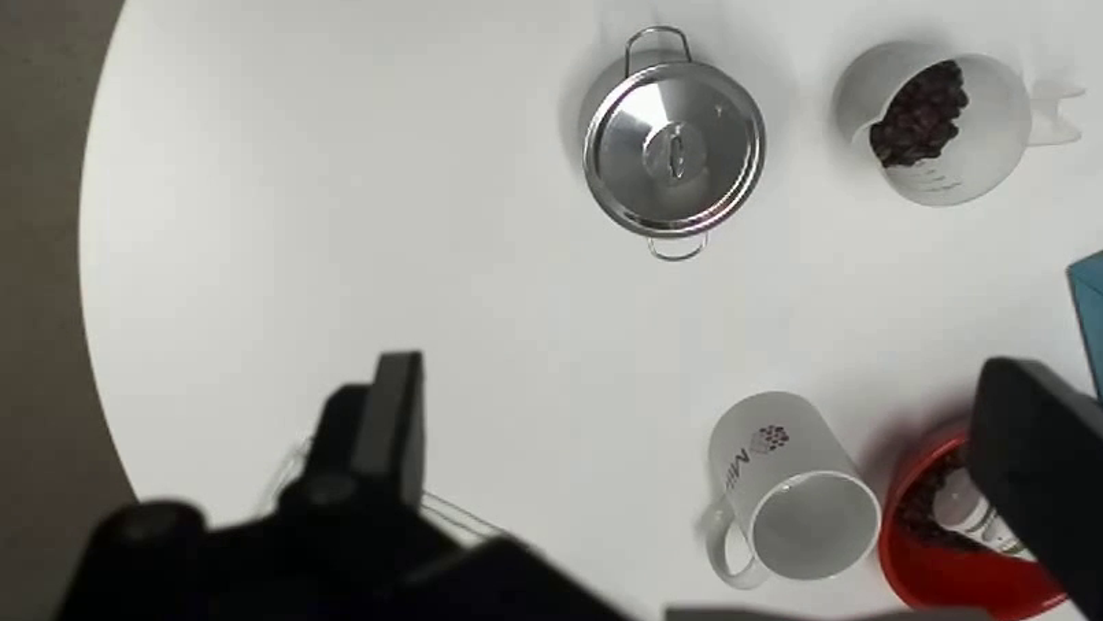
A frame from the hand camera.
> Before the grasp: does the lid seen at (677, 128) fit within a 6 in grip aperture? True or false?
True.
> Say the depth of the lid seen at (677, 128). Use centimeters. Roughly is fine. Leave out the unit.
56
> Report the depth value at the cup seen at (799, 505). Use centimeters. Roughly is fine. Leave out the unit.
67
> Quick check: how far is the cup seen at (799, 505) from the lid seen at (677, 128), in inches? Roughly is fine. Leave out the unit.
11
